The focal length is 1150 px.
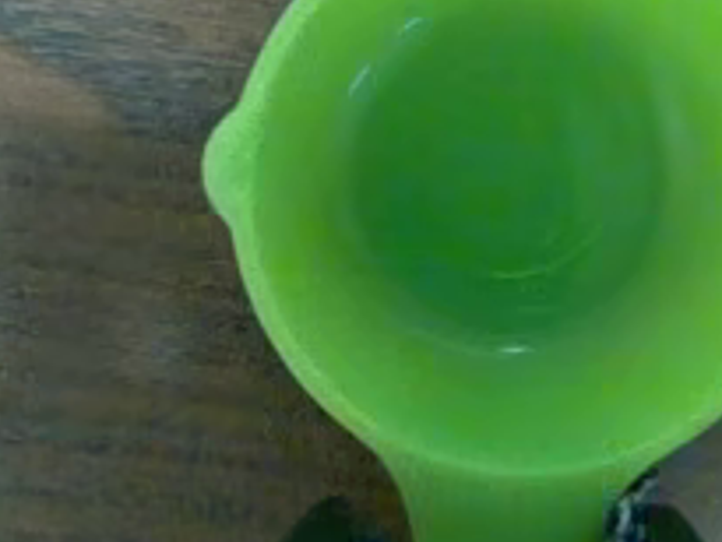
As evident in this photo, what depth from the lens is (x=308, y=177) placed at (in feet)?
0.302

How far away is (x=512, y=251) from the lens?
0.098m

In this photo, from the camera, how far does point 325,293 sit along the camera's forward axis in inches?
3.55

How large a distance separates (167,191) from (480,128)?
0.104 feet

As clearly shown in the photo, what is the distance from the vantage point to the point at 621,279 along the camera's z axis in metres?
0.094

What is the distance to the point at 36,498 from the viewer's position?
0.364ft

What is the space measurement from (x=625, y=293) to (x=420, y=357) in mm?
17

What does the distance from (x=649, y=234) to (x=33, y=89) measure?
58 mm

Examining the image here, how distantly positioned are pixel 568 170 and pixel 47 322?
1.98 inches

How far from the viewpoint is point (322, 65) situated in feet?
0.294

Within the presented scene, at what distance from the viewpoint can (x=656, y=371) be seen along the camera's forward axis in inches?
3.42

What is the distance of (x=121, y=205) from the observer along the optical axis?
11.0 cm

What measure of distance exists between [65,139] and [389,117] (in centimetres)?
3.3

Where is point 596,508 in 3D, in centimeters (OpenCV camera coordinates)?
(1.8, 1.7, 8.4)

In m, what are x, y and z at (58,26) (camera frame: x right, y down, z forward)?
(-0.028, -0.023, 0.109)

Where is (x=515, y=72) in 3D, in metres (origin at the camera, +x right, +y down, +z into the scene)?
(0.013, -0.017, 0.094)

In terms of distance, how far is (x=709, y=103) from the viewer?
0.281ft
